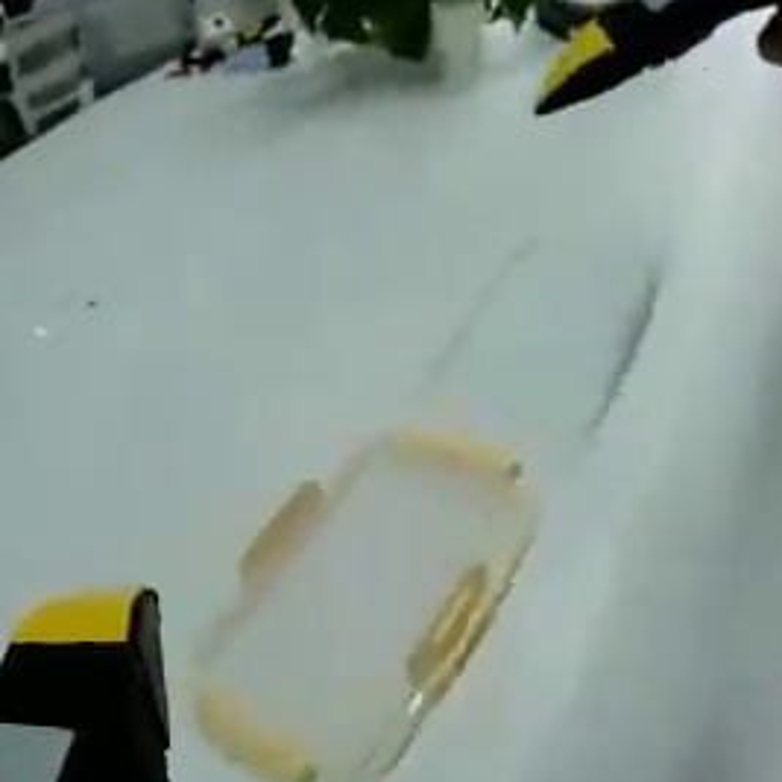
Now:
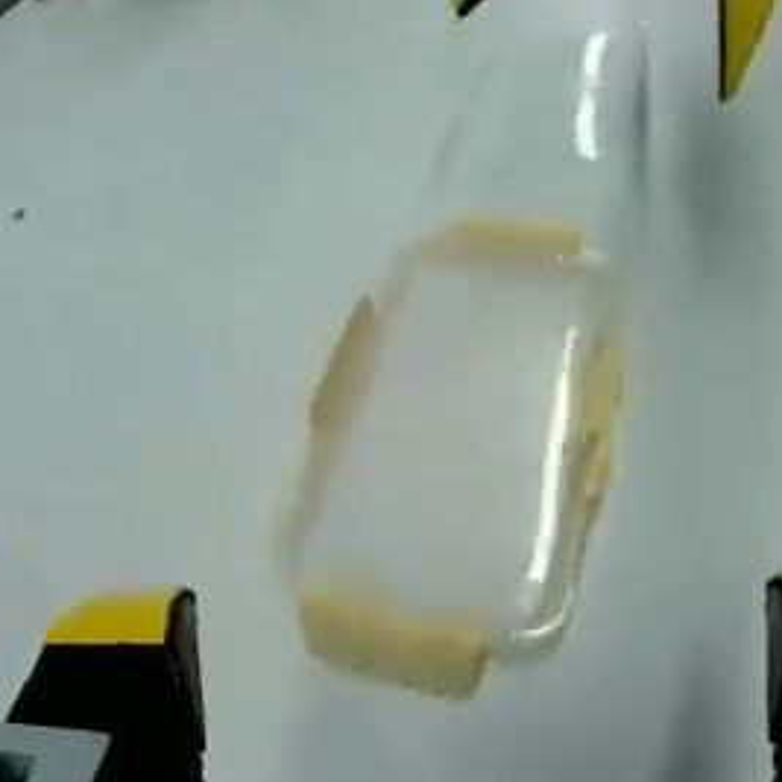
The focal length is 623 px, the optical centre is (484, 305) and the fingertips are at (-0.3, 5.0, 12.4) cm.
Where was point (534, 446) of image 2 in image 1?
[401, 640]
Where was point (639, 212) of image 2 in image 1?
[587, 447]
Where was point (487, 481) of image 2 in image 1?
[358, 654]
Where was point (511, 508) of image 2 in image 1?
[366, 680]
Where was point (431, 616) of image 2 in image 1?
[278, 737]
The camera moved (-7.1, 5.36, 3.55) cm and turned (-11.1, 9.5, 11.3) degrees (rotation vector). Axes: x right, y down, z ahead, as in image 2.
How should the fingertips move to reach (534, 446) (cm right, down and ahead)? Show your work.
Same point in image 1: (401, 640)
Lens distortion: significant, but it mostly cancels in the depth
With the camera's turn undone = (401, 640) rotated by (11.1, -9.5, -11.3) degrees = (358, 523)
Shift in x = 358 − 534 = -176 px
Pixels from centre = 358 − 484 = -126 px
Depth = (focal length × move right − pixels from centre × move ahead) / shift = (623 × (-7.1) − (-126) × 3.55) / (-176) = (-4423.3 − (-447.3)) / (-176) = -3976 / (-176) = 22.6 cm
Right of the camera = (x − centre x) × depth / focal length = (534 − 484) × 22.6 / 623 = 1.8 cm
Down from the camera = (y − centre y) × depth / focal length = (446 − 305) × 22.6 / 623 = 5.1 cm
Offset = (right, down, depth) − fingertips = (1.8, 5.1, 22.6) − (-0.3, 5.0, 12.4) = (2.1, 0.1, 10.2) cm
Between the fingers? no
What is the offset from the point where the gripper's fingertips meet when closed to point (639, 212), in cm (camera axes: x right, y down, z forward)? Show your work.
Same point in image 1: (587, 447)
Lens distortion: small
With the camera's turn undone = (587, 447) rotated by (11.1, -9.5, -11.3) degrees = (495, 311)
Shift in x = 495 − 639 = -144 px
Pixels from centre = 495 − 484 = 11 px
Depth = (focal length × move right − pixels from centre × move ahead) / shift = (623 × (-7.1) − 11 × 3.55) / (-144) = (-4423.3 − 39.05) / (-144) = -4462.35 / (-144) = 31.0 cm
Right of the camera ≈ 8.0 cm
Down from the camera ≈ -4.8 cm
Offset = (right, down, depth) − fingertips = (8.0, -4.8, 31.0) − (-0.3, 5.0, 12.4) = (8.3, -9.8, 18.6) cm
Between the fingers? no
